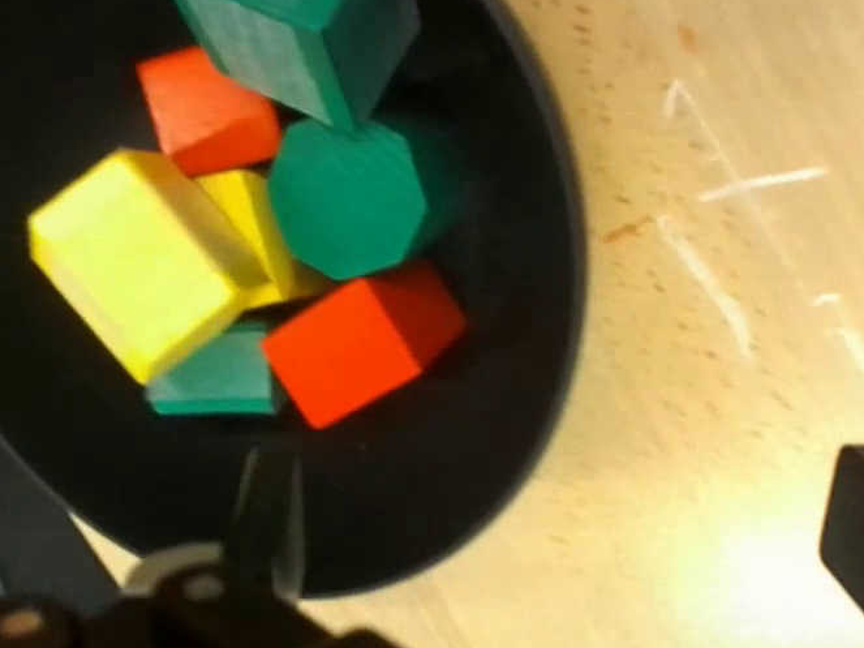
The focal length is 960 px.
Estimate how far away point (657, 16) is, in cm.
21.5
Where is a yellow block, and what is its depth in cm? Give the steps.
Location: (147, 261)
Edge pixels: (81, 176), (211, 338)
Span in the image = sqrt((211 - 81)^2 + (338 - 176)^2) = 208 px
Actual span: about 4.4 cm
Distance from the camera = focal length * actual span / span in the image = 960 * 4.4 / 208 = 20.3 cm
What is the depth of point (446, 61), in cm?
22.7
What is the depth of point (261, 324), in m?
0.248
